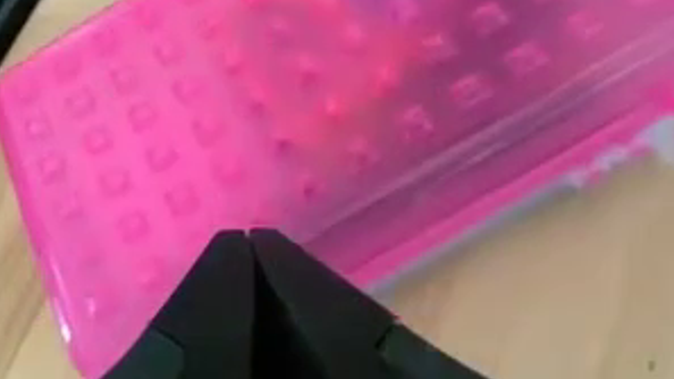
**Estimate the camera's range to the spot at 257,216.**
20.4 cm.

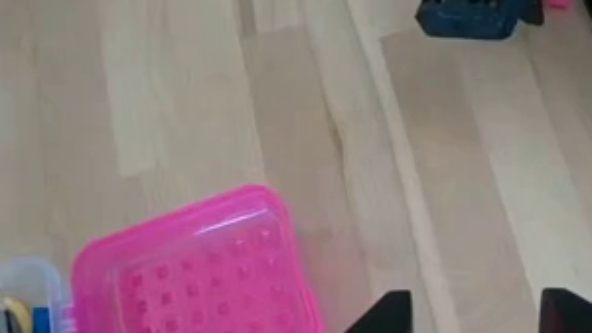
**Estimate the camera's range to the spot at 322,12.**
46.6 cm.

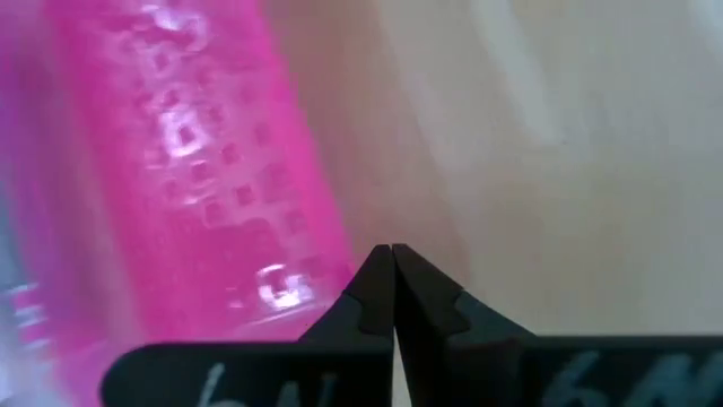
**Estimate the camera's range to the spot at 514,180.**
13.1 cm.

